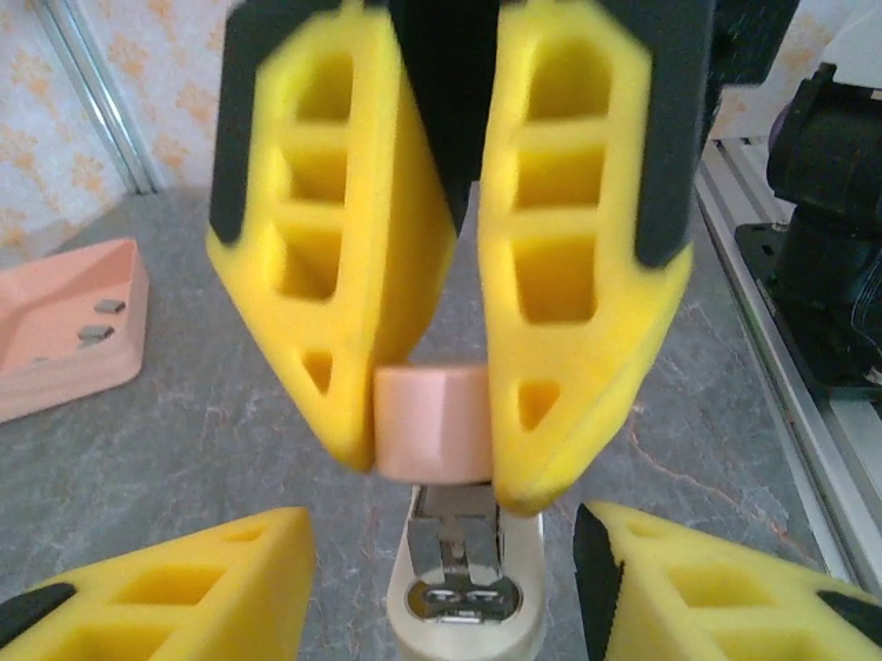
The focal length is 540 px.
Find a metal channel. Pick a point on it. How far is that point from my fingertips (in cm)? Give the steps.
Where the fingertips would meet: at (441, 532), depth ≈ 9.4 cm
Metal channel: at (62, 21), depth ≈ 64.5 cm
Ahead = object depth - fingertip depth = 64.5 - 9.4 = 55.1 cm
Right of the fingertips ≈ -44.7 cm
Down from the fingertips ≈ -40.7 cm
Straight-line distance = √(ahead² + right² + down²) = √(55.1² + (-44.7)² + (-40.7)²) = 81.8 cm
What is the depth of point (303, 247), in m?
0.079
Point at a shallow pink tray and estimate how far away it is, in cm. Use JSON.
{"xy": [72, 306], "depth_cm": 51.1}
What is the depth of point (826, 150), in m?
0.302
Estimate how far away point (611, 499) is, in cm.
28.6
